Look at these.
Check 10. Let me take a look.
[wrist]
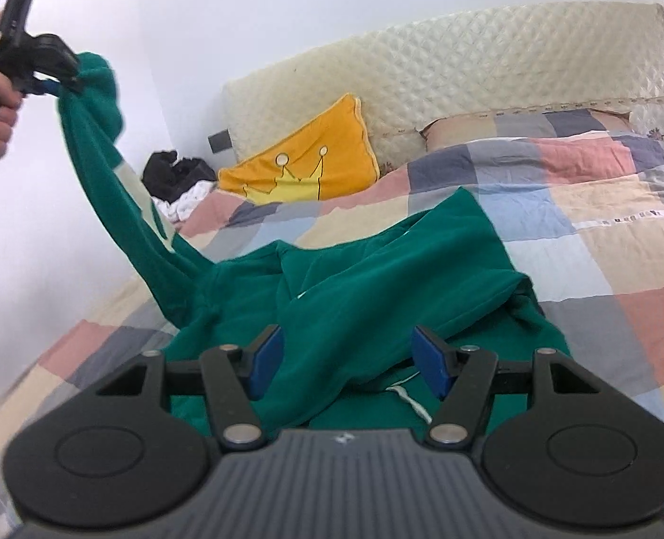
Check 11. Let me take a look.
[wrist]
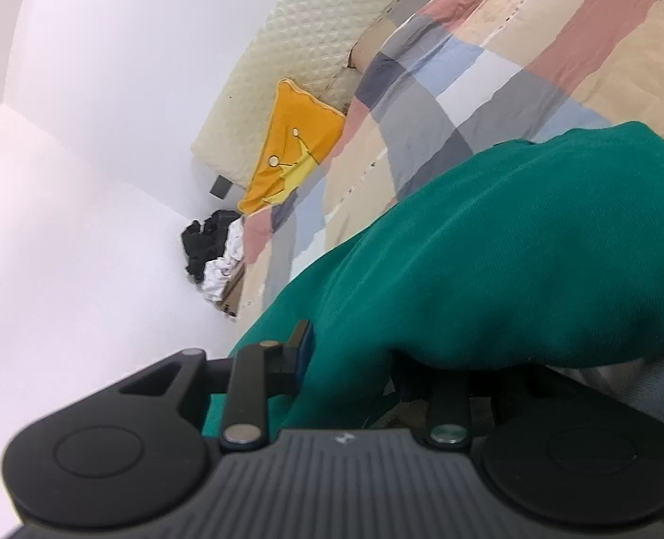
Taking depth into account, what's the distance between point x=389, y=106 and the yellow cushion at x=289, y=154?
The Euclidean distance from point x=389, y=106 to the yellow cushion at x=289, y=154 measures 532 millimetres.
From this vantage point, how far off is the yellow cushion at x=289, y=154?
The scene depth at the yellow cushion at x=289, y=154 is 1289 millimetres.
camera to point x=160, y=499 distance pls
Along the camera's viewing axis, point x=160, y=499 is 40 millimetres out.
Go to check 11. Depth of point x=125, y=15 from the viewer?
Relative to the camera, point x=125, y=15 sits at a depth of 1086 millimetres.
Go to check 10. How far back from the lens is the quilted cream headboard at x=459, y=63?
Seen from the camera, the quilted cream headboard at x=459, y=63 lies at a depth of 935 millimetres.
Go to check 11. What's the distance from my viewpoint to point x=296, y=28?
The range from the camera to point x=296, y=28 is 1099 millimetres.
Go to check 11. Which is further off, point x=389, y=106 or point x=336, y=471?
Of the two, point x=389, y=106 and point x=336, y=471, the farther is point x=389, y=106.
